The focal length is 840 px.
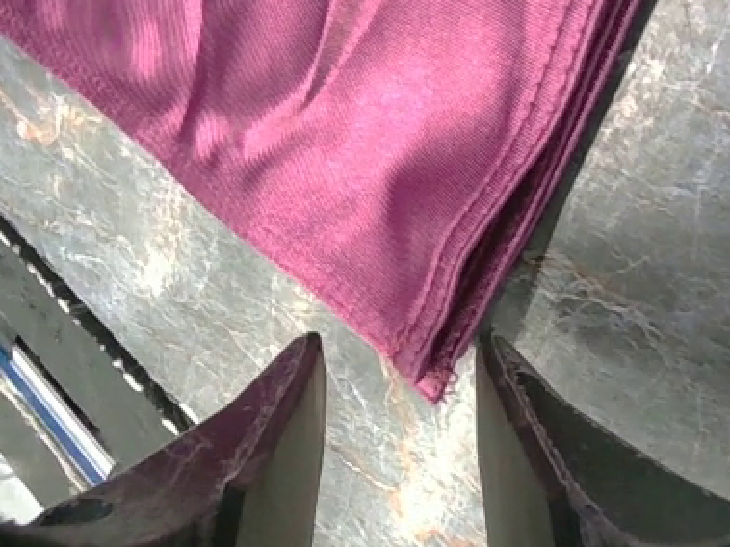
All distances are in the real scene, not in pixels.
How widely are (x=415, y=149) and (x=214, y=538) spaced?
0.103m

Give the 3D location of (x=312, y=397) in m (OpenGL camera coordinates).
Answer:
(-0.008, -0.019, -0.127)

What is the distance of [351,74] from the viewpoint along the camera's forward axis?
0.165 metres

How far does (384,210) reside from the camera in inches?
6.66

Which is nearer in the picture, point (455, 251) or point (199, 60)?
point (455, 251)

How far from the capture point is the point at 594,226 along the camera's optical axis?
0.461 ft

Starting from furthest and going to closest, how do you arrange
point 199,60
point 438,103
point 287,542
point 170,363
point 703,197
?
1. point 170,363
2. point 199,60
3. point 438,103
4. point 703,197
5. point 287,542

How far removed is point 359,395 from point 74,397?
6.06 inches

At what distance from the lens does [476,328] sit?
0.541 feet

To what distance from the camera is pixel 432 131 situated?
0.154 metres

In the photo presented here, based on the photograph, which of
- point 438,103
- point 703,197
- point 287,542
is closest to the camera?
point 287,542

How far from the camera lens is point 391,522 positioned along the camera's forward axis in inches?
8.04

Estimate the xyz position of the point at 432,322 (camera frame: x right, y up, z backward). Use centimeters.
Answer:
(1.3, -1.0, -16.4)

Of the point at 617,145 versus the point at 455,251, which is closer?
the point at 617,145

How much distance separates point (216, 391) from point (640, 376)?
0.134m

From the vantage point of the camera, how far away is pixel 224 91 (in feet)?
0.637

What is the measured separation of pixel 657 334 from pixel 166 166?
133 millimetres

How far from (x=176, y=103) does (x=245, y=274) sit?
4.6 centimetres

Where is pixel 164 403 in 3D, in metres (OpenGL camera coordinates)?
(-0.063, -0.041, -0.268)

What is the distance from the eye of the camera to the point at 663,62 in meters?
0.124

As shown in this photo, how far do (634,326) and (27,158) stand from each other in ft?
0.703

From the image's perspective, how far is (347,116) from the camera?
169mm

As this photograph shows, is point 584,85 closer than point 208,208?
Yes
